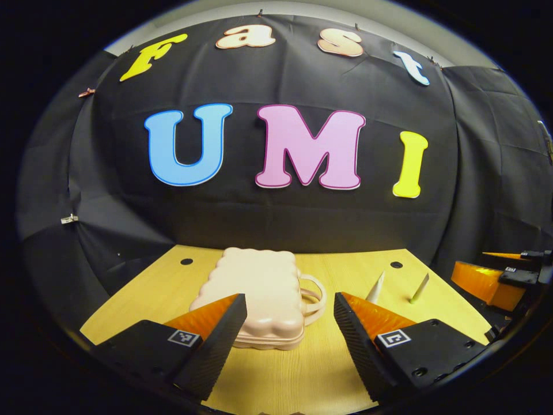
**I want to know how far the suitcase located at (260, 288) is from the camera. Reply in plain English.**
Looks like 35.3 cm.

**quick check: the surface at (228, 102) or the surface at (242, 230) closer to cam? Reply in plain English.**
Going with the surface at (228, 102).

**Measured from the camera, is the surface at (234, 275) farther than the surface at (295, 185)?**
No.

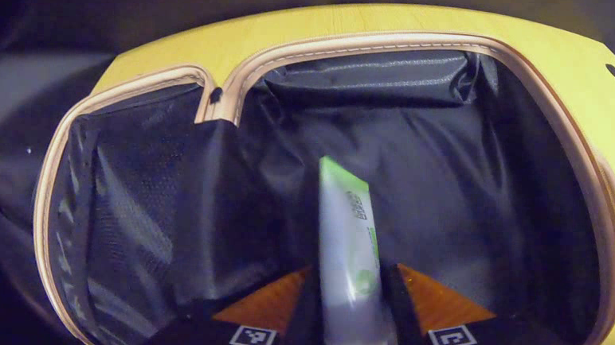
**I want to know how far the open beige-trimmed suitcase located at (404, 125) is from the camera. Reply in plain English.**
Looks like 19.1 cm.

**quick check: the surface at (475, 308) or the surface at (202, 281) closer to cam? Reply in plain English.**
Going with the surface at (475, 308).

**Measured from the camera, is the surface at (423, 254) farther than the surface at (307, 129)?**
No.

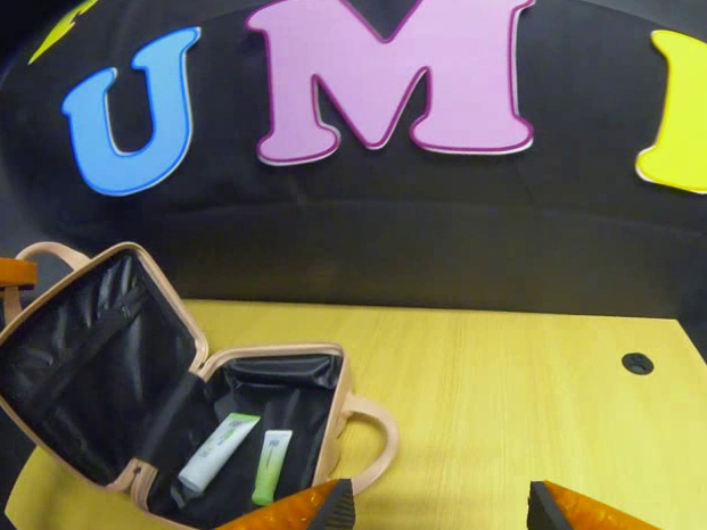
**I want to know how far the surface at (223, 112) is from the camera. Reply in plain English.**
Looks like 46.8 cm.

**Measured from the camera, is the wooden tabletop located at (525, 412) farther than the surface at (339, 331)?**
No.

